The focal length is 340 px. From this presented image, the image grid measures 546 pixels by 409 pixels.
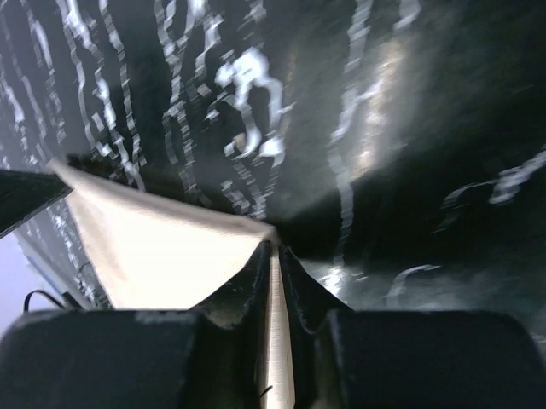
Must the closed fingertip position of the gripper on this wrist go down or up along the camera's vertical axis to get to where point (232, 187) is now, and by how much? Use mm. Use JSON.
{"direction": "up", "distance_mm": 29}

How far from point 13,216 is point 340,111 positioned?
0.887ft

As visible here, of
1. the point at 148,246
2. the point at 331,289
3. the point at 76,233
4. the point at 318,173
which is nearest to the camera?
the point at 318,173

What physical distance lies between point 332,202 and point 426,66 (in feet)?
0.179

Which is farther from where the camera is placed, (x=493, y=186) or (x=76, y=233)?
(x=76, y=233)

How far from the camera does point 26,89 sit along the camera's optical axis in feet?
0.898

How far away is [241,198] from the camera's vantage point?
156 millimetres

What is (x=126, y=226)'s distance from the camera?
0.804ft

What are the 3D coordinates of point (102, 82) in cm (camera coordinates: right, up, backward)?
(-10.0, 7.3, -19.1)

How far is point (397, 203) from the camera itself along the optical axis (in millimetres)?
107

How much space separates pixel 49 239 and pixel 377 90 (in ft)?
1.726

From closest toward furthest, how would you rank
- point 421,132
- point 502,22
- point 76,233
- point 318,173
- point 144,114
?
1. point 502,22
2. point 421,132
3. point 318,173
4. point 144,114
5. point 76,233

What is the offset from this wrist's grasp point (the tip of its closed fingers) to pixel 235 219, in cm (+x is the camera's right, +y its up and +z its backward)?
(-1.8, 1.4, -1.6)

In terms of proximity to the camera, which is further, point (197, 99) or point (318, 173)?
point (197, 99)

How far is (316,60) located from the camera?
0.103m

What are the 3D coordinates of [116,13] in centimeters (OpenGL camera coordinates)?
(-7.6, 9.2, -15.6)

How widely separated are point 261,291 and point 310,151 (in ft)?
0.178

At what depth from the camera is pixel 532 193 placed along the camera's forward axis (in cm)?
8.2

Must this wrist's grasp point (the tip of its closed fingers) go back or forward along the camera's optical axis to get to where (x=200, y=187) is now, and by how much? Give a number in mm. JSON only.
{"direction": "forward", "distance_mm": 24}

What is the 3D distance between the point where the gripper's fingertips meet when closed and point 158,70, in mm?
99

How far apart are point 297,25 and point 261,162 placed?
5.3 cm

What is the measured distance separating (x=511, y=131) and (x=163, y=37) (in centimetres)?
13.4

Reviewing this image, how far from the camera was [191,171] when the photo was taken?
0.173 meters

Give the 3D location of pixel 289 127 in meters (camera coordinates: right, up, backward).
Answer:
(0.005, 0.029, -0.121)

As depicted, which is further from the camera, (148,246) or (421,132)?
(148,246)

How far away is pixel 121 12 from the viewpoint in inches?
6.03

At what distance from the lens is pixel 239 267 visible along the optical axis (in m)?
0.176
